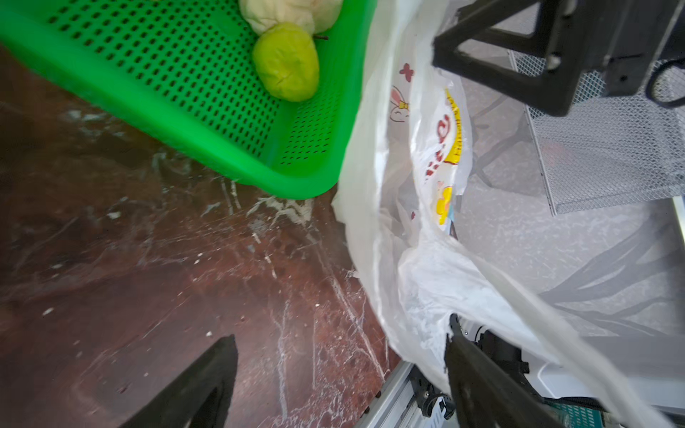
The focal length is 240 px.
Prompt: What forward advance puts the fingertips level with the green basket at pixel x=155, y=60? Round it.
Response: 18 cm

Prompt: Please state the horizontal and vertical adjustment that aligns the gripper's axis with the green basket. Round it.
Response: 16 cm to the left, then 11 cm up

